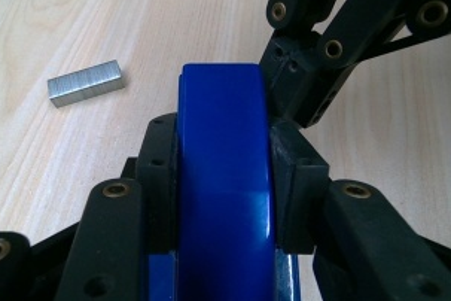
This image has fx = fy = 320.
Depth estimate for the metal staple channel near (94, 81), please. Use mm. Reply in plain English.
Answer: The estimated depth of the metal staple channel near (94, 81) from the camera is 157 mm.
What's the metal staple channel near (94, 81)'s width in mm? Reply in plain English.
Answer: Measured across, the metal staple channel near (94, 81) comes to 14 mm.
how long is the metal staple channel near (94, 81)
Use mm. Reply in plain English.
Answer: The span of the metal staple channel near (94, 81) along its longest direction is 36 mm.
